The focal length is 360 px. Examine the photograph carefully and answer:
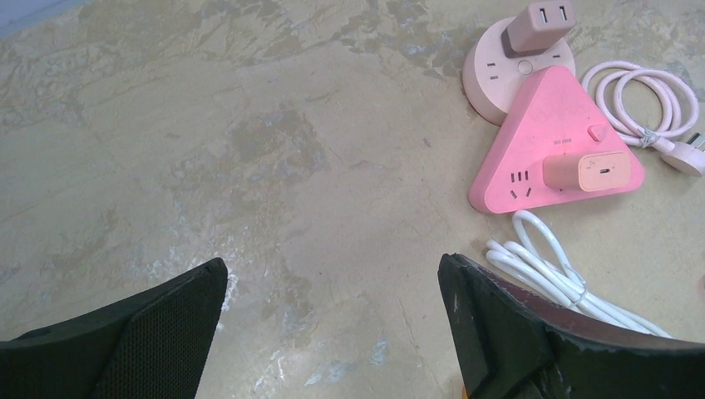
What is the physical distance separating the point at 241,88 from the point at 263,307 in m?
0.21

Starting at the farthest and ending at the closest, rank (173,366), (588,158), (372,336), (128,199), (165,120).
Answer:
(165,120) → (128,199) → (372,336) → (588,158) → (173,366)

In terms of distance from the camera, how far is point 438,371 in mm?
284

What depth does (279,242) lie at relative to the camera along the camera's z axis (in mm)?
307

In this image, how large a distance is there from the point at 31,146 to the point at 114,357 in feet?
1.15

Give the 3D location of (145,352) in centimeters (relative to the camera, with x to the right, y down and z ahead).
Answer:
(-5.3, 3.7, 8.8)

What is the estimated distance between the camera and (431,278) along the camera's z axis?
0.30 metres

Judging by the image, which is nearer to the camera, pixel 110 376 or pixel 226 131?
pixel 110 376

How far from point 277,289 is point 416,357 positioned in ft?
0.41

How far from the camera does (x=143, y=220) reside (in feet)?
1.00

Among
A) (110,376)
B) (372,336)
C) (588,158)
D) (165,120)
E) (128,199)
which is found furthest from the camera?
(165,120)

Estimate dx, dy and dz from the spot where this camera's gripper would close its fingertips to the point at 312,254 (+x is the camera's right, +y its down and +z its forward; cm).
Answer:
(-3.1, 2.0, 15.7)

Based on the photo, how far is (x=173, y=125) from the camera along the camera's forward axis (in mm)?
332

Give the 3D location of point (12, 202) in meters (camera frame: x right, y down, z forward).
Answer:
(-0.296, 0.000, 0.302)

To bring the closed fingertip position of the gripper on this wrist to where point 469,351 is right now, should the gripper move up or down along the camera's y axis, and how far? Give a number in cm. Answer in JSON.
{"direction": "down", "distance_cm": 2.9}

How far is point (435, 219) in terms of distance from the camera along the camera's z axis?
0.32 m

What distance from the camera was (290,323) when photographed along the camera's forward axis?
288mm

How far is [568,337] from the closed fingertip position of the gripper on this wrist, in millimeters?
93

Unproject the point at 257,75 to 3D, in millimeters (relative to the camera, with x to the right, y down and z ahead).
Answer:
(-100, -126, 353)

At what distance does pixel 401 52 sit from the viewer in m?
0.37

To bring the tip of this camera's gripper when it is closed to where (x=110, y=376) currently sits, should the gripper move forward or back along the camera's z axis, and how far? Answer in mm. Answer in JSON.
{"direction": "back", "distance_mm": 72}

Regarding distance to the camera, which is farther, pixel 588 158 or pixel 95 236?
pixel 95 236

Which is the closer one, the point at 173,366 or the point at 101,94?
the point at 173,366

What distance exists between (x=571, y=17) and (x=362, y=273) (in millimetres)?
271

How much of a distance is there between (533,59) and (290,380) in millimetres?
351

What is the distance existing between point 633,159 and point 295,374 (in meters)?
0.34

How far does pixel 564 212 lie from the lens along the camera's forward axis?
33.0 cm
